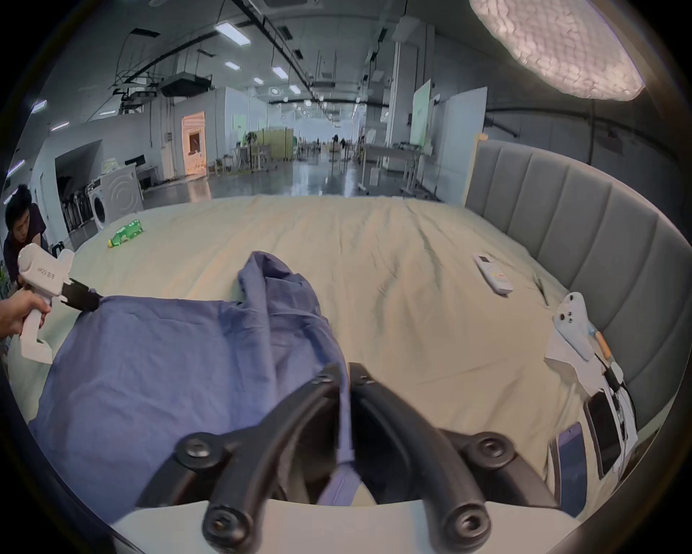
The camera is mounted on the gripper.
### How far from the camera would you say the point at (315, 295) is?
roughly 291 millimetres

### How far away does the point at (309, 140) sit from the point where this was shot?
roughly 5553 millimetres

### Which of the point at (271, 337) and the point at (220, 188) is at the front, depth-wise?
the point at (271, 337)

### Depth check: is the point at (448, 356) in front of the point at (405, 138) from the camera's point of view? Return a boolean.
true

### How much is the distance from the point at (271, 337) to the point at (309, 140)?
roughly 7033 millimetres

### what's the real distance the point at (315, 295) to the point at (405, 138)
roughly 5796 millimetres

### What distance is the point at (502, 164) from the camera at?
roughly 540 millimetres

